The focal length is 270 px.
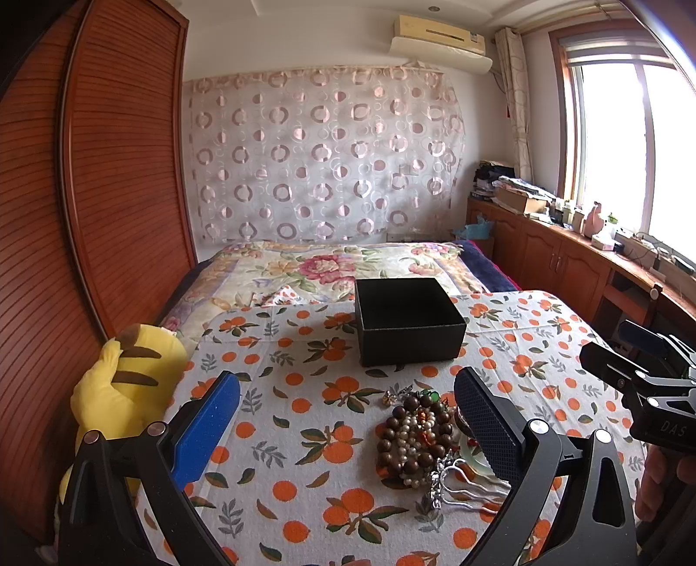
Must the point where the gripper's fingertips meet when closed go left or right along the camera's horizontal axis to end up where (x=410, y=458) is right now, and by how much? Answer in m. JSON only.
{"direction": "right", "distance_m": 0.057}

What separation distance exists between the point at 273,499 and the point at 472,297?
0.444 metres

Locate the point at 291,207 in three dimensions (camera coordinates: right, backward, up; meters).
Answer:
(-0.452, -2.051, 0.717)

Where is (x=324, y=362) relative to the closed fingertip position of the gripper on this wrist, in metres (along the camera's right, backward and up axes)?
(-0.029, -0.198, -0.049)

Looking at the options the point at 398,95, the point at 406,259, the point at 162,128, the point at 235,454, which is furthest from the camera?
the point at 398,95

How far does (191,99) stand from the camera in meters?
1.462

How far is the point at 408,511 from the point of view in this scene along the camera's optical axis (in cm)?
16.3

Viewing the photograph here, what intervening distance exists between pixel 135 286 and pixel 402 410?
94.9 cm

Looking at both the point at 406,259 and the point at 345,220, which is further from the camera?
the point at 345,220

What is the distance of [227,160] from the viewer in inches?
70.50

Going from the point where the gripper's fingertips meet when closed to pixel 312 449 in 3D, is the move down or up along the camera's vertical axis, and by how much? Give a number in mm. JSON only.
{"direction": "down", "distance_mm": 110}

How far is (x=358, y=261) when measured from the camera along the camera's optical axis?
4.311 ft

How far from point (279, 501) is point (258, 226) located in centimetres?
217.3

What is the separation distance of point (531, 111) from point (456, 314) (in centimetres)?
237.7

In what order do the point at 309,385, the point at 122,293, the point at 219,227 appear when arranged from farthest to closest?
the point at 219,227 > the point at 122,293 > the point at 309,385

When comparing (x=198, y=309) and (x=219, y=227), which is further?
(x=219, y=227)

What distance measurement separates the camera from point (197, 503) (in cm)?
15.6

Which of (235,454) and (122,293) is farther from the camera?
(122,293)

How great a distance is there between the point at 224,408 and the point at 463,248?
1551 mm

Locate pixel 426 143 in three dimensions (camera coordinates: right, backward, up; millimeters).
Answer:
(651, -1871, 1257)

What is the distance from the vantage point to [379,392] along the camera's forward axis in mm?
285

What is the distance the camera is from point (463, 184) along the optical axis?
2078mm

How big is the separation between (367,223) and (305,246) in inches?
34.41

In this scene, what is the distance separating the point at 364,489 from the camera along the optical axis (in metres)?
0.185

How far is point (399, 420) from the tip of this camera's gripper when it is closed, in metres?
0.149

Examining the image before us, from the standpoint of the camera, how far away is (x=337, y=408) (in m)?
0.267

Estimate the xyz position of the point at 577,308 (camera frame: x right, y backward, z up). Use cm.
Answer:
(127.9, -108.0, -6.8)
